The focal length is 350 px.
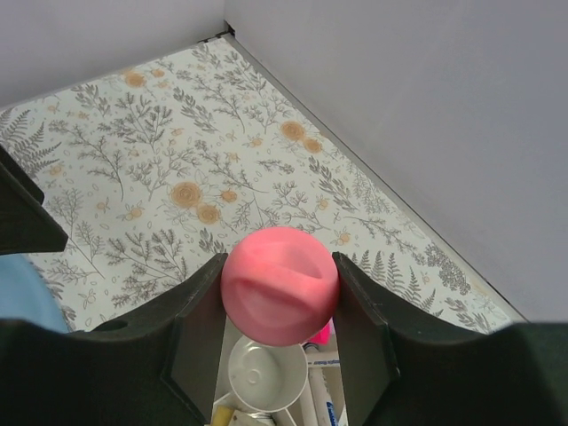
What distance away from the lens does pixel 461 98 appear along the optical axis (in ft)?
1.362

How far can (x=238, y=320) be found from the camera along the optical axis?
126 mm

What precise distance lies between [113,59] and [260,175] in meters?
0.323

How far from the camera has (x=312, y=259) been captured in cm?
12.7

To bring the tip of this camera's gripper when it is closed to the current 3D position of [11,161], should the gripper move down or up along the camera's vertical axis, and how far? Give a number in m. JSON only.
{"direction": "up", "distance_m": 0.059}

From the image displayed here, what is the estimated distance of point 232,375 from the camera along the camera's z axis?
0.856ft

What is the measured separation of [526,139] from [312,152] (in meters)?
0.275

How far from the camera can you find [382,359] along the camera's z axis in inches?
2.78

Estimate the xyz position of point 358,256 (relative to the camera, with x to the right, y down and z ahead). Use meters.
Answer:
(0.100, 0.053, 0.468)

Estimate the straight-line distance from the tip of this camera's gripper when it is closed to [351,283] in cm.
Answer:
4.7

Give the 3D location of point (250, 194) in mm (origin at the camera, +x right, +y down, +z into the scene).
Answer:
(-46, -30, 479)

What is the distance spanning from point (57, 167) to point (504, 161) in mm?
553

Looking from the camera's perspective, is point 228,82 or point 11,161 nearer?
point 11,161

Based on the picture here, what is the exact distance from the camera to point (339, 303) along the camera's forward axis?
0.124 meters

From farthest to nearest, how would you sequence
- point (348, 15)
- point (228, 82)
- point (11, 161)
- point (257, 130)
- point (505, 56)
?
1. point (228, 82)
2. point (257, 130)
3. point (348, 15)
4. point (505, 56)
5. point (11, 161)

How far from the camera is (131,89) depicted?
52.7cm

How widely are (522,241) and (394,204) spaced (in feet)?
0.558

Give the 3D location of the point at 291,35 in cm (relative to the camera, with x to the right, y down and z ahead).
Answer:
(1.2, -29.1, 55.7)

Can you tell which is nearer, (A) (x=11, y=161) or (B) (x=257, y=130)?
(A) (x=11, y=161)

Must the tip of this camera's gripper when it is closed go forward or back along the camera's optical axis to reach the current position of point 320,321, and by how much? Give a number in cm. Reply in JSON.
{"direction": "back", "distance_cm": 2.4}

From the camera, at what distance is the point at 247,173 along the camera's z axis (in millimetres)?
495

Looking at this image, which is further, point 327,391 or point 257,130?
point 257,130

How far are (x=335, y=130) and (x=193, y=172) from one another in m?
0.253

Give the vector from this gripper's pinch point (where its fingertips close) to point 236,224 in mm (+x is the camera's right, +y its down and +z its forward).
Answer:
(-61, -9, 303)

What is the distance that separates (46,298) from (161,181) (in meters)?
0.188

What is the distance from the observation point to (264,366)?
0.954 ft

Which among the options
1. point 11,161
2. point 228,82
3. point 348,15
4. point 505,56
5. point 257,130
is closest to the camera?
point 11,161
